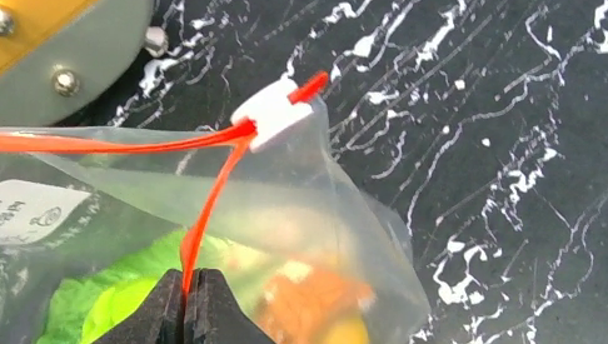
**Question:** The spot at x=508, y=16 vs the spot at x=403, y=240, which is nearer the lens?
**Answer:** The spot at x=403, y=240

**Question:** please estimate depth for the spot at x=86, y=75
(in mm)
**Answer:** Roughly 445 millimeters

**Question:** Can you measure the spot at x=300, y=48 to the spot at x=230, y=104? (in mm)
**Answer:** Roughly 72 millimeters

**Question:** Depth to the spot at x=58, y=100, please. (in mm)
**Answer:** Roughly 446 millimeters

